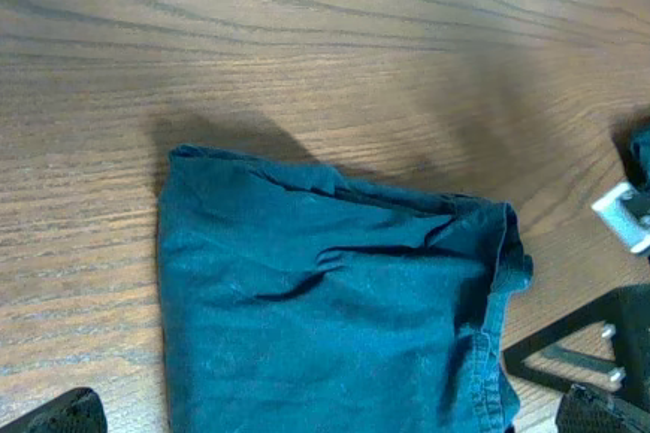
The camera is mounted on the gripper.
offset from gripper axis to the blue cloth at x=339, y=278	0.2 in to the right; 3.7 in down.
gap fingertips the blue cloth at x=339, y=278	9.1 in.
